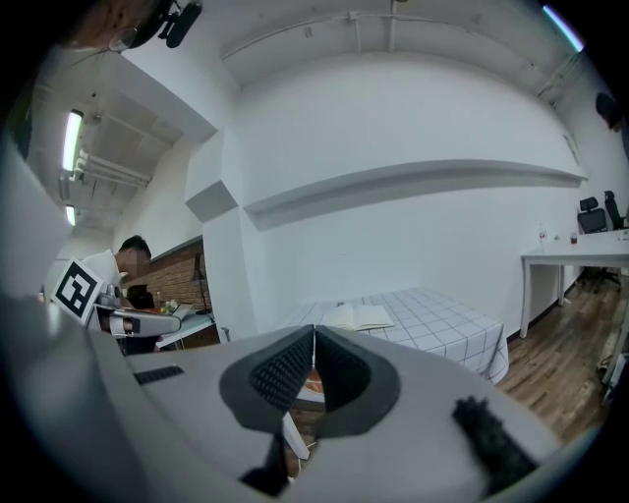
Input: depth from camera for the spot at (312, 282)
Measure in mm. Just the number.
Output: 952
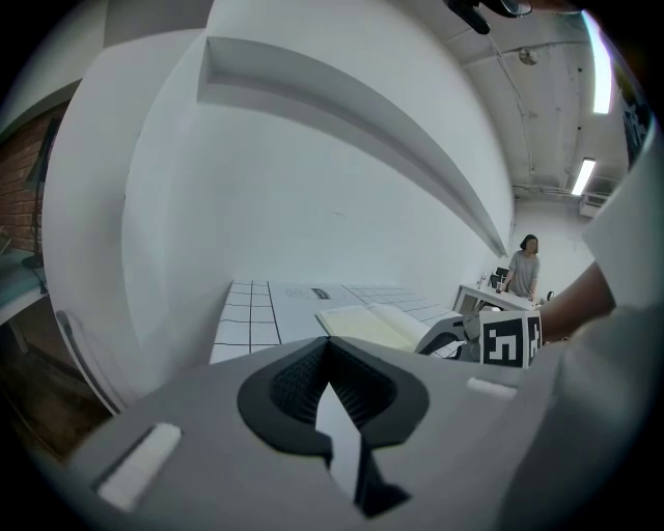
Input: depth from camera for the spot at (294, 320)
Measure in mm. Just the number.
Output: 327
